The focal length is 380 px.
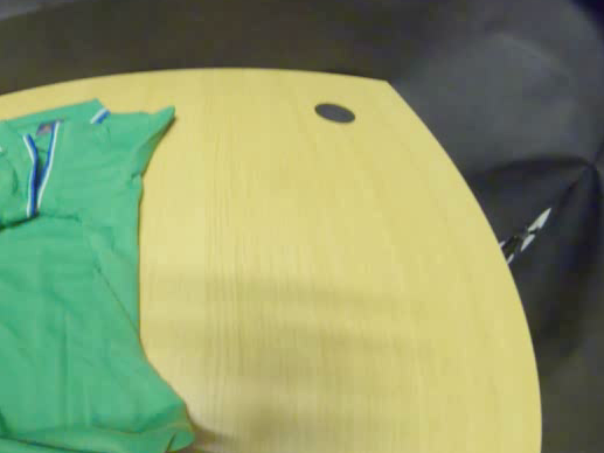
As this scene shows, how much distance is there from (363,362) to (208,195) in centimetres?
17.9

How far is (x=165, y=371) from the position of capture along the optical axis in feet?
0.610

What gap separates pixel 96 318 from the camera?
7.78 inches

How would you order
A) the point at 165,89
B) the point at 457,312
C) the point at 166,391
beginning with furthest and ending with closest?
the point at 165,89 → the point at 457,312 → the point at 166,391

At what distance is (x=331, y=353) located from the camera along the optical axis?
0.714 ft

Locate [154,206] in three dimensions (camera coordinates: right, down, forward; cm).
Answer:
(-11.0, -2.0, 27.1)

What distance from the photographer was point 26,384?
155 mm

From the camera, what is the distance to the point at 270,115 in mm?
391

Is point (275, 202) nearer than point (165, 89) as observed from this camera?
Yes

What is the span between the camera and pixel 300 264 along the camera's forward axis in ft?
0.846

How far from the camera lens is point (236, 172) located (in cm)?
31.3

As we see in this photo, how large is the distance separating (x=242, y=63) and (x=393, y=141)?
0.228m

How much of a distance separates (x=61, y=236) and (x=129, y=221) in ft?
0.178

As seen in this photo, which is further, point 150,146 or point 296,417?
point 150,146

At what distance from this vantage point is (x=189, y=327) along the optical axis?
0.209 metres

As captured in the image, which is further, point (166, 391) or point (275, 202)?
point (275, 202)

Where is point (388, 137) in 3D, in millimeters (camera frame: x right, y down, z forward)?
(104, -114, 407)

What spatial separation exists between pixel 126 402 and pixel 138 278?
0.308ft

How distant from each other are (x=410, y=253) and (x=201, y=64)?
1.225ft

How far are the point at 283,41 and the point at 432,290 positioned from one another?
1.264 ft

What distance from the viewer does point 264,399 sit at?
18.9 centimetres

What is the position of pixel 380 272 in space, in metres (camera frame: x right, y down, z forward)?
(0.058, 0.034, 0.269)

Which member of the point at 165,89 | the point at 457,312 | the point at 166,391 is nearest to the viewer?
the point at 166,391
